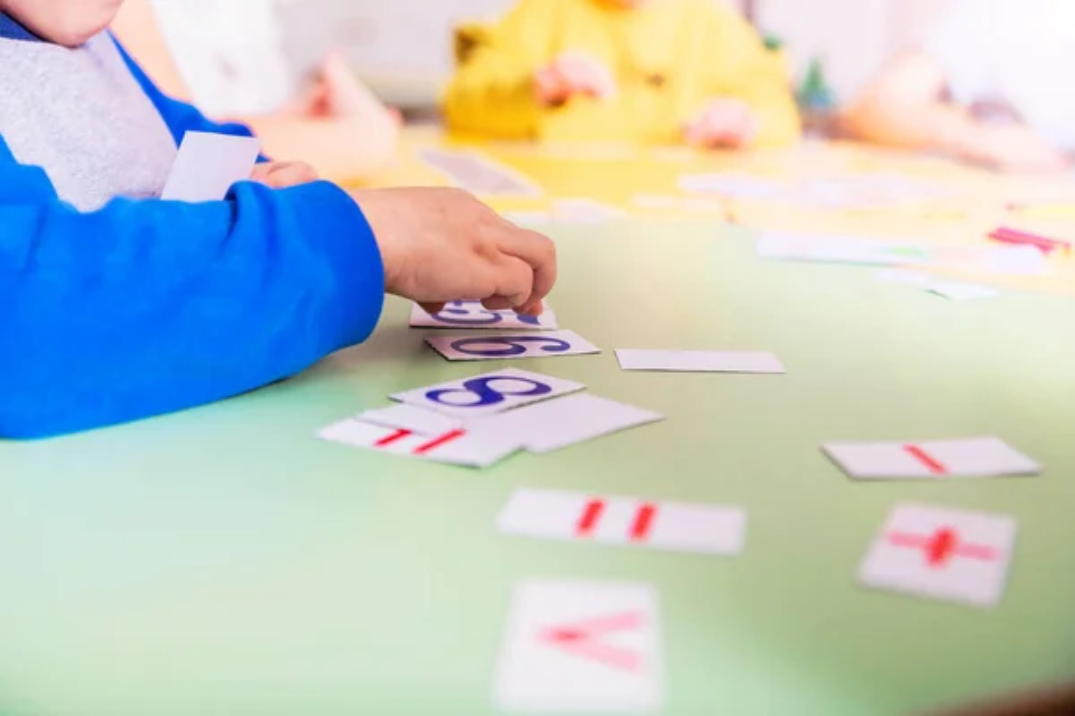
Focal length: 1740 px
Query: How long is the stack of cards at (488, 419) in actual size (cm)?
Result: approx. 12.5cm
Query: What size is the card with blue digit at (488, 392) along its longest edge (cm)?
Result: approx. 7.3cm
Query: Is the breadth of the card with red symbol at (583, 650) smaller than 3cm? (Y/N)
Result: N
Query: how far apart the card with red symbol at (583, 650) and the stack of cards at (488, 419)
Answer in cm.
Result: approx. 17.1cm
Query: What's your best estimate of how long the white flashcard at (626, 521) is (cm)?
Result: approx. 7.8cm
